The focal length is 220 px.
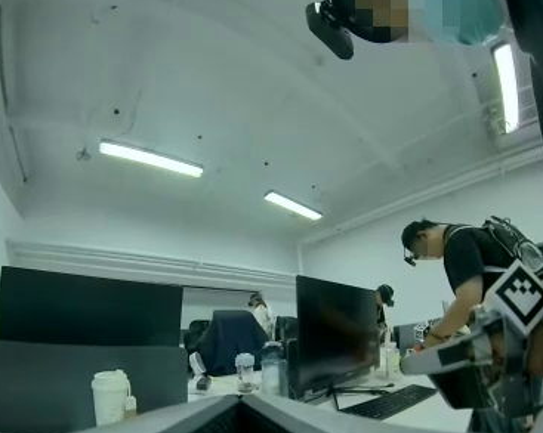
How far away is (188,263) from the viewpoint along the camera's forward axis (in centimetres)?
309.1

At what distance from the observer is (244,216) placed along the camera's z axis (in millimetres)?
4261

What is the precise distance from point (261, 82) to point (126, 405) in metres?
2.766

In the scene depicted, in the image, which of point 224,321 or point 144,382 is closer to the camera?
point 144,382

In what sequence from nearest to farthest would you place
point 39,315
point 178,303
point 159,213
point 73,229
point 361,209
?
point 39,315
point 178,303
point 73,229
point 159,213
point 361,209

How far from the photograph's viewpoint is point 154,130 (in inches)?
102.19

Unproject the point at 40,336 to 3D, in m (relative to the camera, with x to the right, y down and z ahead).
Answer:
(-0.656, 0.298, 0.364)

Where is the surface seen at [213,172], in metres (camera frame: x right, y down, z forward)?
(-0.834, -0.681, 3.322)

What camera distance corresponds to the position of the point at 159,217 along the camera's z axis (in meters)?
3.272

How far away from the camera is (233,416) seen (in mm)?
74

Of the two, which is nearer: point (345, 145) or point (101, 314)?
point (101, 314)

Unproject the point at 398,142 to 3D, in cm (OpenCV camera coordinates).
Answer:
(174.9, -107.8, 305.6)

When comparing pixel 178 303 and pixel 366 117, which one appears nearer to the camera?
pixel 178 303

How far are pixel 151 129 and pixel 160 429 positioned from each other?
10.255ft

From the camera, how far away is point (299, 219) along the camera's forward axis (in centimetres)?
456.9

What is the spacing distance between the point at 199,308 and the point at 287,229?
2419 millimetres

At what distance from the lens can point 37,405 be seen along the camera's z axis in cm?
21.1

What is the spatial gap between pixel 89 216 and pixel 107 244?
530 mm

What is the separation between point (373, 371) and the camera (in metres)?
0.993

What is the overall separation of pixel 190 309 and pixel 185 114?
2852 millimetres

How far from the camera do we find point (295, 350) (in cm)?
67.0

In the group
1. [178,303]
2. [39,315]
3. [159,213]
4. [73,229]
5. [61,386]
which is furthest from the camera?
[159,213]

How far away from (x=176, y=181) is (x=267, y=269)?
213.3 cm
